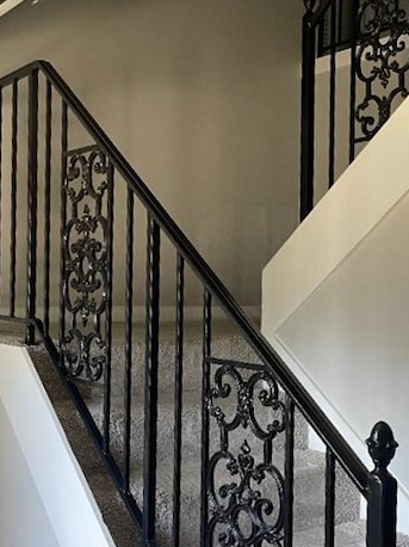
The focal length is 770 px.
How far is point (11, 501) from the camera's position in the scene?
2554mm

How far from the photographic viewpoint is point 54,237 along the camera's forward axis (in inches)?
140

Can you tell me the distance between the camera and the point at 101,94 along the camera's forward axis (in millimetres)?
3789

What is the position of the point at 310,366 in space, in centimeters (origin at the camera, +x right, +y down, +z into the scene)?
(38, 34, 280)

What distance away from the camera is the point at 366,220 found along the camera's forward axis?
2.56 meters

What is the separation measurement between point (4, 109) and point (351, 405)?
199cm

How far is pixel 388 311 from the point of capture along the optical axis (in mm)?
2572

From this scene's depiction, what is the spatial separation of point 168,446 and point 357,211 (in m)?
1.00

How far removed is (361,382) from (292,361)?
294 millimetres

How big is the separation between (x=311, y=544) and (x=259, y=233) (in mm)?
2246

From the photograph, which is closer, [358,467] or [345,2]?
[358,467]

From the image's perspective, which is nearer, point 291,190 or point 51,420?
point 51,420

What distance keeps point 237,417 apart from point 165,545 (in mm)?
684

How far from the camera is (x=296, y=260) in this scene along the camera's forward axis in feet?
9.34

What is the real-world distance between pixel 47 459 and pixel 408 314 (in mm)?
1235

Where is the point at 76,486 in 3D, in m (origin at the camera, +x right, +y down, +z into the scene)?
(-0.36, 0.61, 2.16)

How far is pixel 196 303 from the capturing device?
4.15m

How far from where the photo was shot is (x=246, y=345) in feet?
10.6

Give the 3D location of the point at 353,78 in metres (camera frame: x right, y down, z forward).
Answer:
(0.56, -0.73, 2.96)

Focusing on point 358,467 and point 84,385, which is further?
point 84,385

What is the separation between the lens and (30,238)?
2639 millimetres

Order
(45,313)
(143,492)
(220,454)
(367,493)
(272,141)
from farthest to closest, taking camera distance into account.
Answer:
(272,141)
(45,313)
(143,492)
(220,454)
(367,493)

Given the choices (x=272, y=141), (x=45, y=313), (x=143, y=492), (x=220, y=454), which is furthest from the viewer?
(x=272, y=141)
